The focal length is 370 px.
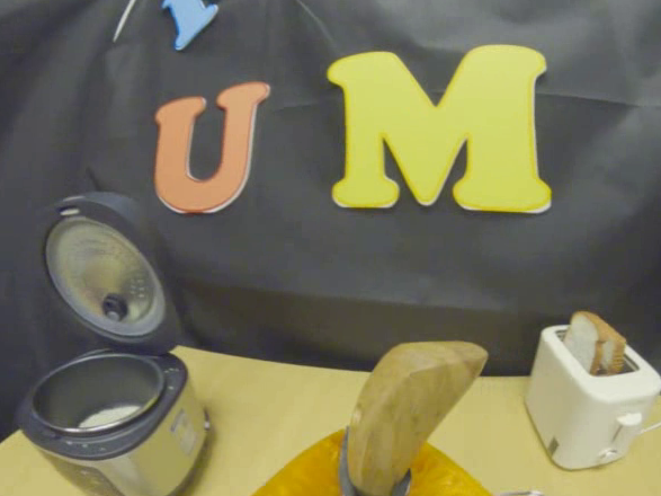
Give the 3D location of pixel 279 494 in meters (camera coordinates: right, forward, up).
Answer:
(-0.017, 0.084, -0.079)

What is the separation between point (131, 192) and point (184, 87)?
322 millimetres

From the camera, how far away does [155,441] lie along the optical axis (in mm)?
322

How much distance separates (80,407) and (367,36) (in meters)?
0.861

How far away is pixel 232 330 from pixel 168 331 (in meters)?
0.360

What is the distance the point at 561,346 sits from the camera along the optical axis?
449 millimetres

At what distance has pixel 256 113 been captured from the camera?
0.703 metres

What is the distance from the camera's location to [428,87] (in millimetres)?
554

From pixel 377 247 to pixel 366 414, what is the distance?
1.786ft

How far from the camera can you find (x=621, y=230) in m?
0.451

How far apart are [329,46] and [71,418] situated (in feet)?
2.774

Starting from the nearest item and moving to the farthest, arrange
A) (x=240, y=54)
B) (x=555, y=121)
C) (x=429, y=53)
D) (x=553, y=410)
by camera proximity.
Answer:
(x=553, y=410) < (x=555, y=121) < (x=429, y=53) < (x=240, y=54)

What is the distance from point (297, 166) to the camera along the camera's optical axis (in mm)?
679

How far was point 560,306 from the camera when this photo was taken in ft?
1.711

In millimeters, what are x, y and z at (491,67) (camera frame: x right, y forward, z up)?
(247, 499, 345)

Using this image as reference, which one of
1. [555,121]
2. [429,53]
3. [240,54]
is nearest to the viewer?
[555,121]

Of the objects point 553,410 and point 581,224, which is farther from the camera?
point 581,224

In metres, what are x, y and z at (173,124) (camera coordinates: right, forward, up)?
(-0.372, 0.784, 0.340)

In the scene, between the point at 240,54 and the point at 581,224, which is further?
the point at 240,54

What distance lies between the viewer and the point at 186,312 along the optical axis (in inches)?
33.34

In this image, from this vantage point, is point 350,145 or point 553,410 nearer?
point 553,410

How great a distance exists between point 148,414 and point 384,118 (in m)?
0.599

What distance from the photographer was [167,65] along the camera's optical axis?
0.789 meters
